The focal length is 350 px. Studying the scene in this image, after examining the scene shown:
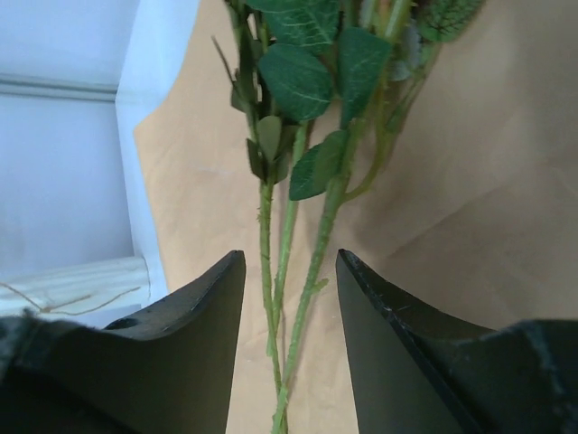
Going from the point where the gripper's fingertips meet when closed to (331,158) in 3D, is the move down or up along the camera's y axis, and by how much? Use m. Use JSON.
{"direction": "up", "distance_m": 0.039}

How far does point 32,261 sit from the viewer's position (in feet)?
2.097

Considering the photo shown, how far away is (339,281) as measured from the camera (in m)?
0.148

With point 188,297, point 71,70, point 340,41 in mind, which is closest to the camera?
point 188,297

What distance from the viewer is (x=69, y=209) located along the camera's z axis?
679mm

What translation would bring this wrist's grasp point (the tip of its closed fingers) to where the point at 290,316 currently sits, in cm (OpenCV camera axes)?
(0.0, 4.2, 6.3)

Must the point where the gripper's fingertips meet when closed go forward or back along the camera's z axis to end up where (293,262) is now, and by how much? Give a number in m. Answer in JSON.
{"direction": "forward", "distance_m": 0.055}

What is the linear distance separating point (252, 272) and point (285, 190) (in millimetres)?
78

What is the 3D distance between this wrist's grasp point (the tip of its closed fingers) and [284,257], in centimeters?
5.4

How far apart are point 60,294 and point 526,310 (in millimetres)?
589

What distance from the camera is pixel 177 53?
14.52 inches

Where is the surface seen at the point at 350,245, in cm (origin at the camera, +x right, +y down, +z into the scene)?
(2.6, 1.2, 16.1)

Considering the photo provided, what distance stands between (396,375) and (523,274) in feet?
0.190

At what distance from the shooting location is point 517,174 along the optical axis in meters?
0.099

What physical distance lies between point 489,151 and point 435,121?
2.2cm

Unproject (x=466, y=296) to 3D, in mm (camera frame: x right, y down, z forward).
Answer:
(57, 25, 115)

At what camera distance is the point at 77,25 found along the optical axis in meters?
0.532

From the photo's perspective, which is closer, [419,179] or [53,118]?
[419,179]

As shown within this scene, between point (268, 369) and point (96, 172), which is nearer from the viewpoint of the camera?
point (268, 369)

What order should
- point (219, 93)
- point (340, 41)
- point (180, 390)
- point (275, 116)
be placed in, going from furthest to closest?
point (219, 93), point (275, 116), point (340, 41), point (180, 390)

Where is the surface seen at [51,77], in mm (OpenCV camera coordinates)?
(-455, -268, 658)

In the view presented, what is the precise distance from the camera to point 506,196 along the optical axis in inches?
4.03

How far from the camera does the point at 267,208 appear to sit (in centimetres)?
18.5

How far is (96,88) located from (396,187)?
76.8 cm

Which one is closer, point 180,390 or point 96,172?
point 180,390

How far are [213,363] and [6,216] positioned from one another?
2.396 ft

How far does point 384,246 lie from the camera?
0.144m
